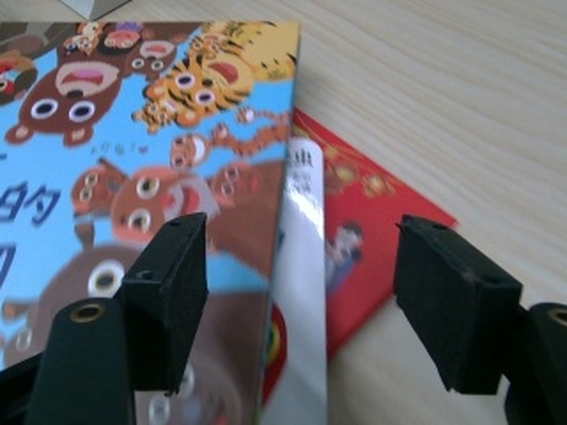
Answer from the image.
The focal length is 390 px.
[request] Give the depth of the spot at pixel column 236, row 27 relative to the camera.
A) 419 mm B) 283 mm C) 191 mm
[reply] C
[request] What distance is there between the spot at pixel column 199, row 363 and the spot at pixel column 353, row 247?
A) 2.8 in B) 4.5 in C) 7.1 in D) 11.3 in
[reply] A
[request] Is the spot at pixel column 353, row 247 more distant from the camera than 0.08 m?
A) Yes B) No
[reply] A
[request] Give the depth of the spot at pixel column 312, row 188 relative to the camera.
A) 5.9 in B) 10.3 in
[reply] A
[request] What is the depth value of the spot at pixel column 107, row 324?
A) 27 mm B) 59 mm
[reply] B
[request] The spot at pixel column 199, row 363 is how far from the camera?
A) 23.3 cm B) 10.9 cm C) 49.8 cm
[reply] B
